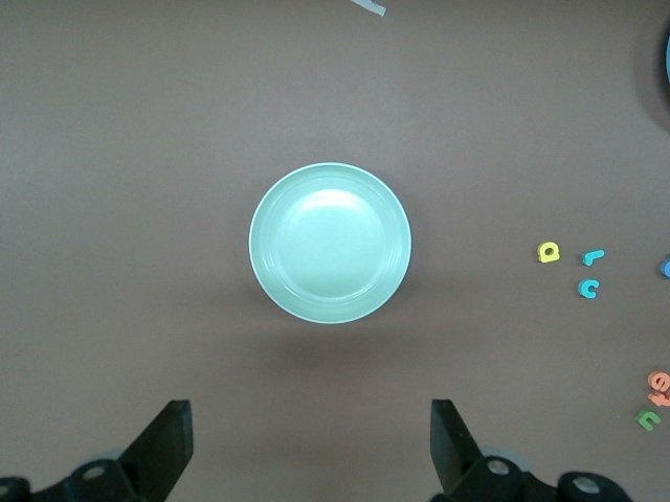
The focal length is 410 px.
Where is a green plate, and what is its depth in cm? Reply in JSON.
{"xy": [331, 237], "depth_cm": 51.4}
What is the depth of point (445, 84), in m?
0.497
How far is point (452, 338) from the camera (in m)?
0.537
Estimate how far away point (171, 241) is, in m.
0.519
